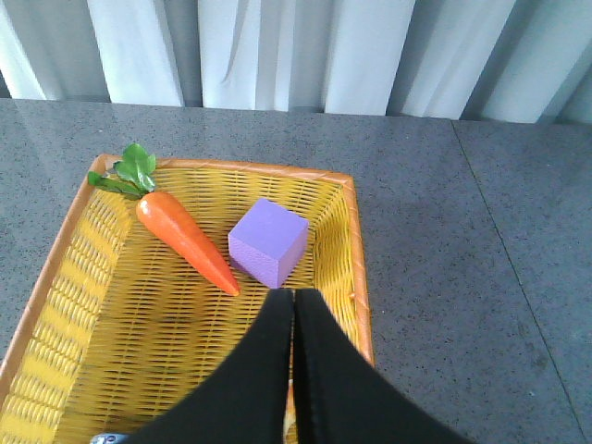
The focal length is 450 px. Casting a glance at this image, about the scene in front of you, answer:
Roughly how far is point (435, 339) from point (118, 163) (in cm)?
38.2

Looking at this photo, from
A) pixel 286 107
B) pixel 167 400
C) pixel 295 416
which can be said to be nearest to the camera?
pixel 295 416

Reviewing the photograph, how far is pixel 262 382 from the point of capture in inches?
2.82

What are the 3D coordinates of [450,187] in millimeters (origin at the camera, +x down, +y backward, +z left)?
(-33, -622, -215)

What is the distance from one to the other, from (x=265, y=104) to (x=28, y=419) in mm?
489

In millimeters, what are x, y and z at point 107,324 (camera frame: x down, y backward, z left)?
(108, -440, 178)

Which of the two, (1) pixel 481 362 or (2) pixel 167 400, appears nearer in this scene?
(2) pixel 167 400

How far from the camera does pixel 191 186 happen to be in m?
0.51

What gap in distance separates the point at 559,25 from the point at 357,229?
1.358 ft

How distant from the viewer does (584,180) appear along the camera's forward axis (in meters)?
0.66

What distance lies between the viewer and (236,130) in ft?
2.13

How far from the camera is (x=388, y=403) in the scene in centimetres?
6.6

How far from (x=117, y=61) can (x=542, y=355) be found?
621 millimetres

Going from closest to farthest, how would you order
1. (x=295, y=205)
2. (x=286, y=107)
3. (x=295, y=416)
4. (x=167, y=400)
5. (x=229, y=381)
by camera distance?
(x=229, y=381) < (x=295, y=416) < (x=167, y=400) < (x=295, y=205) < (x=286, y=107)

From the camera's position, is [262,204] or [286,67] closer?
[262,204]

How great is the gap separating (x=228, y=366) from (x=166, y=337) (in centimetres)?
39.0

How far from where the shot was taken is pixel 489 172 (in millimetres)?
649

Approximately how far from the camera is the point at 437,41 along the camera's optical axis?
614 millimetres

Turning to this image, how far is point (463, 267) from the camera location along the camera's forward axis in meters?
0.54

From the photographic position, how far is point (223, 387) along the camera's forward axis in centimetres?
7.0

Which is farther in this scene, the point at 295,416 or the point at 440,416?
the point at 440,416

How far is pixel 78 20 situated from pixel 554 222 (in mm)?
667

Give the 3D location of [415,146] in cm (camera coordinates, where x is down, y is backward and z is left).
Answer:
(-9.5, -66.8, -18.0)
